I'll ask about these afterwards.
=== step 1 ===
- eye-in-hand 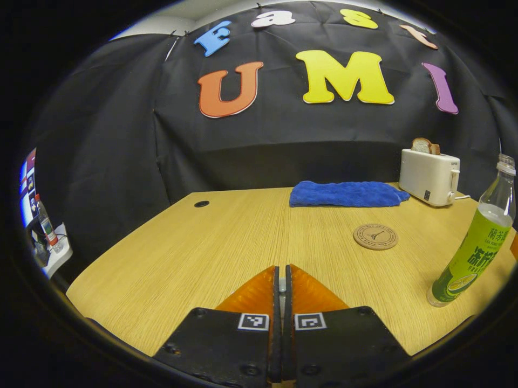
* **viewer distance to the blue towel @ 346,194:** 43.8 cm
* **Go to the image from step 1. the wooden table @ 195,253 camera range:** 28.7 cm
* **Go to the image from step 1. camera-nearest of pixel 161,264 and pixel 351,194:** pixel 161,264
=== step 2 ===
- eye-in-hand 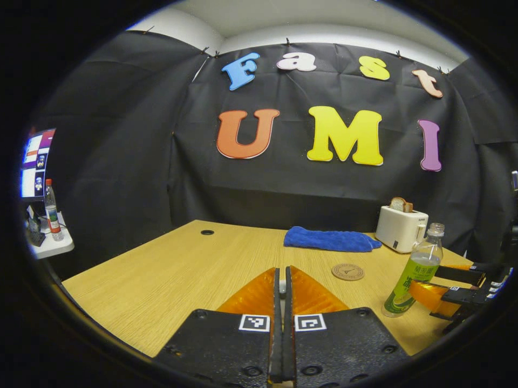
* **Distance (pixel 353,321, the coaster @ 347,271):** 37.3 cm
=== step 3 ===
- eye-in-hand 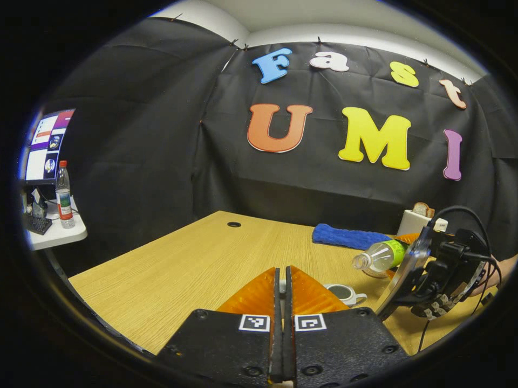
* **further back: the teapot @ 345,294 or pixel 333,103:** pixel 333,103
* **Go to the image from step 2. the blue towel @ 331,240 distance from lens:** 54.1 cm
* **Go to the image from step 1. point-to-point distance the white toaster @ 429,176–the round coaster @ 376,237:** 27.1 cm
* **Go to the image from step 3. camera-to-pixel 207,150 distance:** 85.6 cm
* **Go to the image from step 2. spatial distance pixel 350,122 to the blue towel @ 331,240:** 59.0 cm
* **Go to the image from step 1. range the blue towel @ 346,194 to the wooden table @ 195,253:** 41.2 cm
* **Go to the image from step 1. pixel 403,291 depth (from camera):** 12.2 cm
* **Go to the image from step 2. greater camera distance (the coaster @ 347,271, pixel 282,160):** pixel 282,160
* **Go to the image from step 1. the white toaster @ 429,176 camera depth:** 27.8 cm
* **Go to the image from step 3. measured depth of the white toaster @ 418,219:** 41.0 cm
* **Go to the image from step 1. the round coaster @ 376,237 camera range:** 24.7 cm
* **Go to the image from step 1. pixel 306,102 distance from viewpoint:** 51.3 cm
